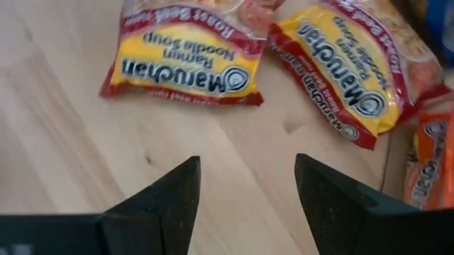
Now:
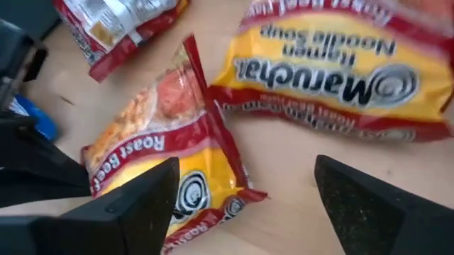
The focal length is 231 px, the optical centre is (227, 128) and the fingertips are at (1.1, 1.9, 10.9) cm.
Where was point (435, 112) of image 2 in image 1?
[376, 133]
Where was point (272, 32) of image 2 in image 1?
[339, 25]
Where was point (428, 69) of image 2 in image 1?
[390, 109]
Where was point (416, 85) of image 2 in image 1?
[379, 113]
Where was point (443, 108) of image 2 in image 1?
[380, 133]
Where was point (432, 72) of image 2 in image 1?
[390, 112]
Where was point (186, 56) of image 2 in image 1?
out of view
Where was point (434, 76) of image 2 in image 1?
[389, 115]
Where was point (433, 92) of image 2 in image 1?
[383, 123]
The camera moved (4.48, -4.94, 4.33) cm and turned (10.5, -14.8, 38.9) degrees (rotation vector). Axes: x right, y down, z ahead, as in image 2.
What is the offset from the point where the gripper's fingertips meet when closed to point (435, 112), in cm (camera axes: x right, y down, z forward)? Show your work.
Same point in image 1: (376, 133)
Lens distortion: small
Corrected for the turn = (376, 133) rotated by (-10.5, 14.8, -38.9) degrees = (446, 41)
Parallax in y = 41 - 112 = -71 px
Pixels from centre = 41 - 128 = -87 px
Depth = (focal length × move down - pixels from centre × move ahead) / parallax = (231 × (-4.94) - (-87) × 4.33) / (-71) = (-1141.14 - (-376.71)) / (-71) = -764.43 / (-71) = 10.8 cm
Right of the camera ≈ 9.9 cm
Down from the camera ≈ -0.7 cm
From the fingertips = (right, down, depth) - fingertips = (9.9, -0.7, 10.8) - (1.1, 1.9, 10.9) = (8.8, -2.6, -0.1) cm
Between the fingers? no
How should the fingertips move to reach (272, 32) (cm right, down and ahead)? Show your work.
Same point in image 1: (339, 25)
Lens distortion: small
Corrected for the turn = (339, 25) rotated by (-10.5, 14.8, -38.9) degrees = (319, -6)
Parallax in x = 319 - 272 = 47 px
Pixels from centre = 319 - 227 = 92 px
Depth = (focal length × move right - pixels from centre × move ahead) / parallax = (231 × 4.48 - 92 × 4.33) / 47 = (1034.88 - 398.36) / 47 = 636.52 / 47 = 13.5 cm
Right of the camera = (x - centre x) × depth / focal length = (272 - 227) × 13.5 / 231 = 2.6 cm
Down from the camera = (y - centre y) × depth / focal length = (32 - 128) × 13.5 / 231 = -5.6 cm
From the fingertips = (right, down, depth) - fingertips = (2.6, -5.6, 13.5) - (1.1, 1.9, 10.9) = (1.5, -7.5, 2.6) cm
Between the fingers? no
